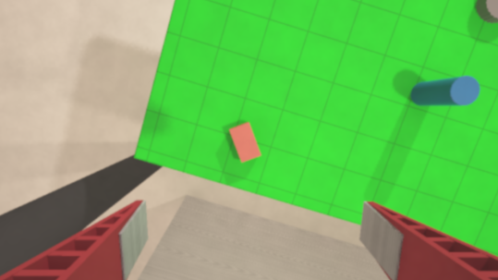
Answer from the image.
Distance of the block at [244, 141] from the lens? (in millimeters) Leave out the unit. 299
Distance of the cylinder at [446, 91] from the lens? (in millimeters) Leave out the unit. 263
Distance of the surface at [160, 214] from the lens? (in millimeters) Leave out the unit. 1269
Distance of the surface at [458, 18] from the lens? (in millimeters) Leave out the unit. 309
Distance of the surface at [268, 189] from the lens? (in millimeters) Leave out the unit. 321
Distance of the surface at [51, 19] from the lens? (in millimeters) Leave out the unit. 1155
